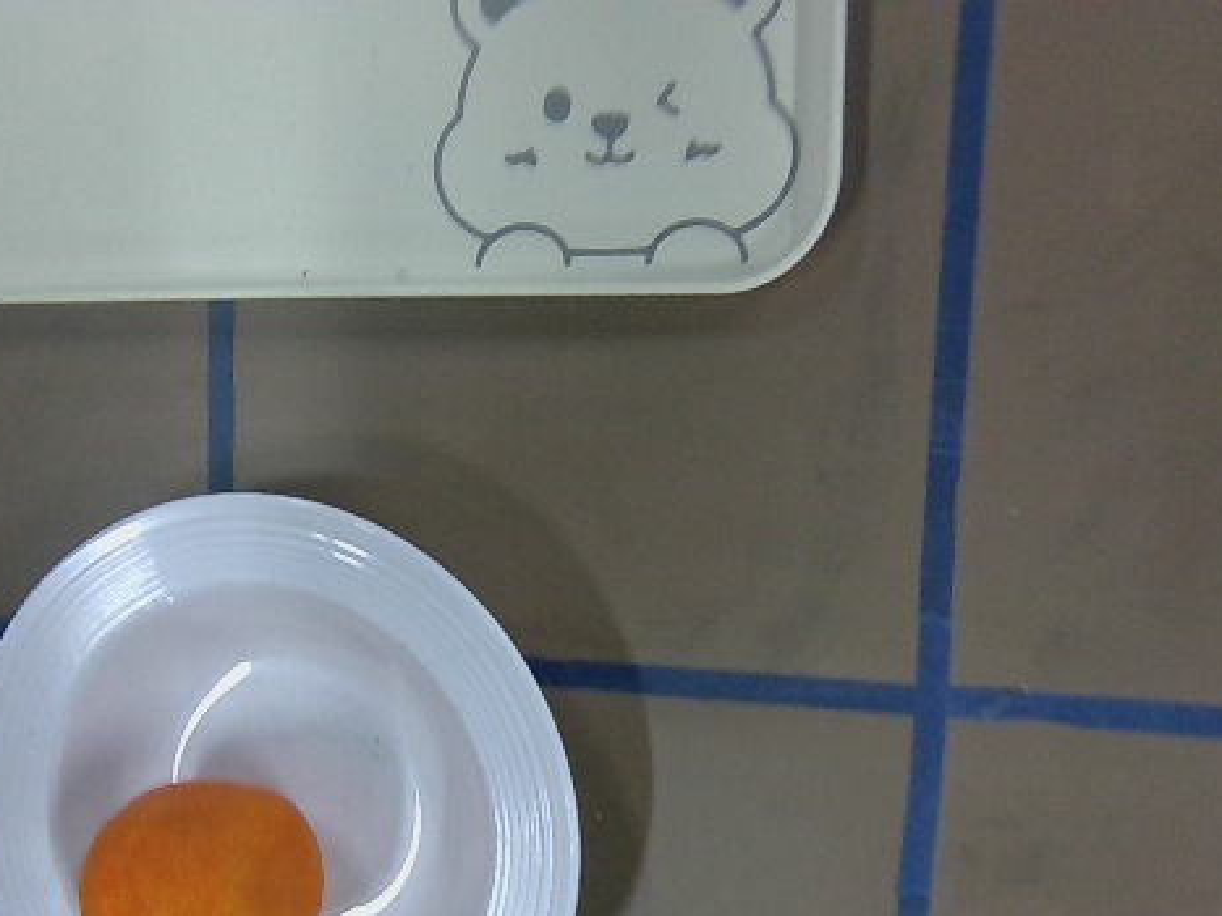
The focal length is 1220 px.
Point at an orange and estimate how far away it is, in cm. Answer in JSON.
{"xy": [200, 875], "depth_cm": 37.9}
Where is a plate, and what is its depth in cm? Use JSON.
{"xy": [260, 639], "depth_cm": 41.9}
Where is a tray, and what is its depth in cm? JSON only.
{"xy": [9, 150], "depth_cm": 43.3}
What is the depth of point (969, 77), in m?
0.357
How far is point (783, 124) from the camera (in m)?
0.369
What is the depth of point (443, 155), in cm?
39.5
